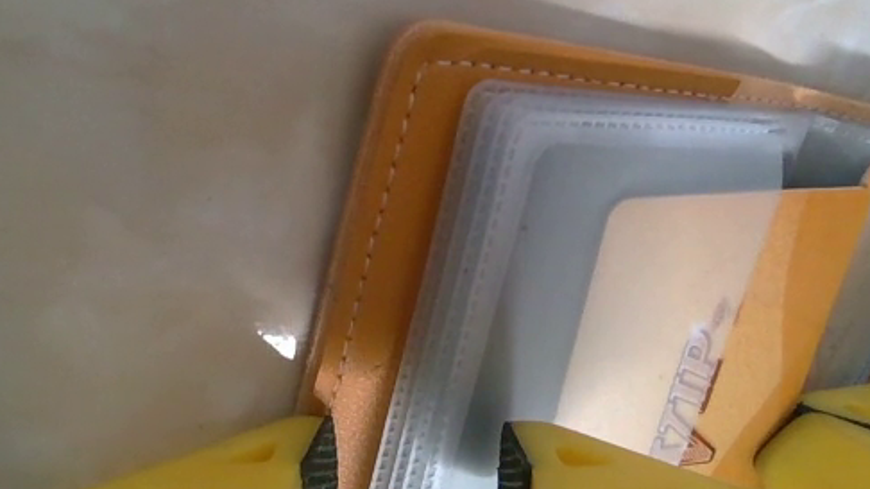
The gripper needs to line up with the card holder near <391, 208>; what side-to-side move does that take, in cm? 0.3 left
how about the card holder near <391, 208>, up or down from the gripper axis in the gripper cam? up
